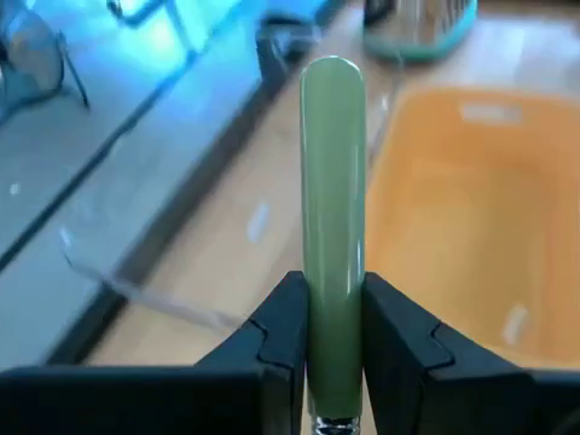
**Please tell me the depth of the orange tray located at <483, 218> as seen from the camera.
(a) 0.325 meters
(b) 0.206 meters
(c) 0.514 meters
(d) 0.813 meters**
a

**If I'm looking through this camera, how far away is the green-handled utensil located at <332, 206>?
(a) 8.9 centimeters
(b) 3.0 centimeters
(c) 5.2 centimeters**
a

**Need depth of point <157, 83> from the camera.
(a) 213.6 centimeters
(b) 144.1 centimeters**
a

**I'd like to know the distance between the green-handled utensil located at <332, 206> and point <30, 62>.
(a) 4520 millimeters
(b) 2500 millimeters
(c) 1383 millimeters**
b

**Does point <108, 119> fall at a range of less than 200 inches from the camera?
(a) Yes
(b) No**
a

